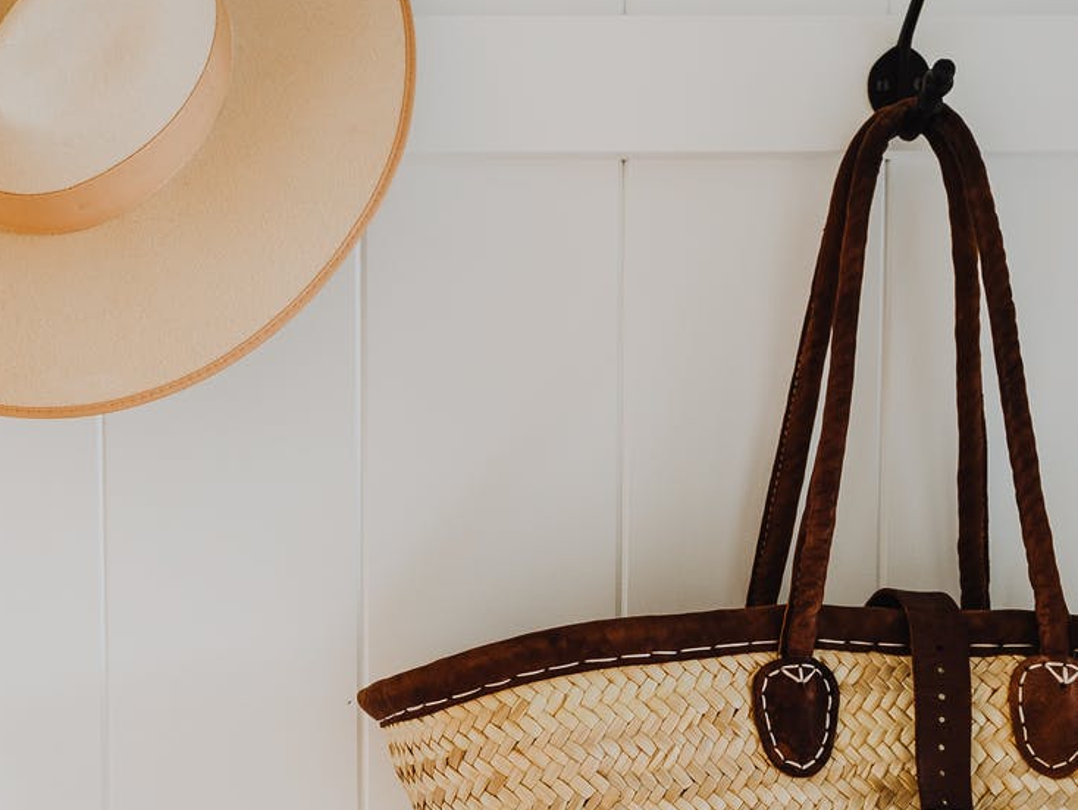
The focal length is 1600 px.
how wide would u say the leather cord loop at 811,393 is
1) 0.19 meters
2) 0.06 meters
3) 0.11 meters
3) 0.11 meters
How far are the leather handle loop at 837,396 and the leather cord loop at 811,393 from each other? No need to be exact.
0.04 meters
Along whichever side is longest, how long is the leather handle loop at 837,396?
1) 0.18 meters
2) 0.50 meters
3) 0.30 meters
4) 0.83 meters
3) 0.30 meters
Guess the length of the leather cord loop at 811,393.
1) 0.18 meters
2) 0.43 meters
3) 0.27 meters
3) 0.27 meters
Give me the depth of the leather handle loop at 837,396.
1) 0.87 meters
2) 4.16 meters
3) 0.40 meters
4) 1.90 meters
1) 0.87 meters
